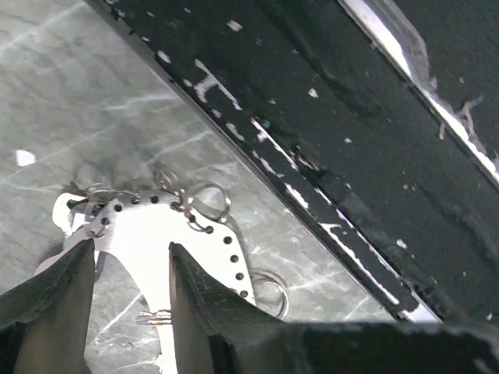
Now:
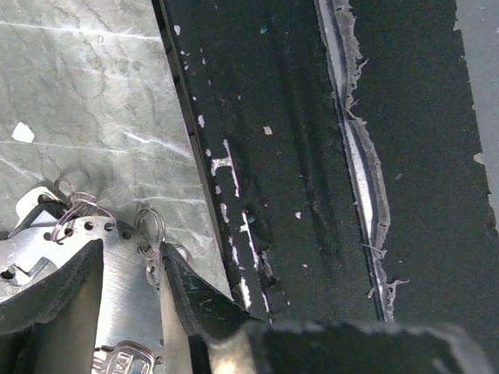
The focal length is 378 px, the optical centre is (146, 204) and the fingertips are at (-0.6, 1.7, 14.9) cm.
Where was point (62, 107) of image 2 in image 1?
[40, 117]
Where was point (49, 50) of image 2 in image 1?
[1, 75]
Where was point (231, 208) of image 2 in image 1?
[239, 123]
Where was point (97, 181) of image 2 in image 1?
[106, 164]
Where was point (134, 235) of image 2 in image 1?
[161, 196]
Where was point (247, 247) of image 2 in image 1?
[276, 152]
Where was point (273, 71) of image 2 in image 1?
out of view
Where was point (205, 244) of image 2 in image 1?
[232, 171]
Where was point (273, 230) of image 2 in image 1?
[295, 122]
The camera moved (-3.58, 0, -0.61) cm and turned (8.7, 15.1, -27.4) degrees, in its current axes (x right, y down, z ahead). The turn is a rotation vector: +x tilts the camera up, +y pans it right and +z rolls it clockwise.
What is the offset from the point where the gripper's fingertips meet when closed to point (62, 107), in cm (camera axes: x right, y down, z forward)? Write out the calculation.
Same point in image 1: (40, 117)
Lens distortion: small
With the camera's turn undone = (40, 117) rotated by (-8.7, -15.1, 27.4) degrees = (-25, 103)
Shift in x = -25 − 62 = -87 px
Pixels from centre = -25 − 146 = -171 px
Depth = (focal length × move right − pixels from centre × move ahead) / shift = (378 × (-3.58) − (-171) × (-0.61)) / (-87) = (-1353.24 − 104.31) / (-87) = -1457.55 / (-87) = 16.8 cm
Right of the camera = (x − centre x) × depth / focal length = (62 − 146) × 16.8 / 378 = -3.7 cm
Down from the camera = (y − centre y) × depth / focal length = (107 − 204) × 16.8 / 378 = -4.3 cm
From the fingertips = (right, down, depth) − fingertips = (-3.7, -4.3, 16.8) − (-0.6, 1.7, 14.9) = (-3.1, -6.0, 1.9) cm
Between the fingers? no
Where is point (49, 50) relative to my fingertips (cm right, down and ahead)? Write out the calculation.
Same point in image 1: (1, 75)
Lens distortion: small
With the camera's turn undone = (1, 75) rotated by (-8.7, -15.1, 27.4) degrees = (-40, 44)
Shift in x = -40 − 49 = -89 px
Pixels from centre = -40 − 146 = -186 px
Depth = (focal length × move right − pixels from centre × move ahead) / shift = (378 × (-3.58) − (-186) × (-0.61)) / (-89) = (-1353.24 − 113.46) / (-89) = -1466.7 / (-89) = 16.5 cm
Right of the camera = (x − centre x) × depth / focal length = (49 − 146) × 16.5 / 378 = -4.2 cm
Down from the camera = (y − centre y) × depth / focal length = (50 − 204) × 16.5 / 378 = -6.7 cm
From the fingertips = (right, down, depth) − fingertips = (-4.2, -6.7, 16.5) − (-0.6, 1.7, 14.9) = (-3.6, -8.4, 1.6) cm
Between the fingers? no
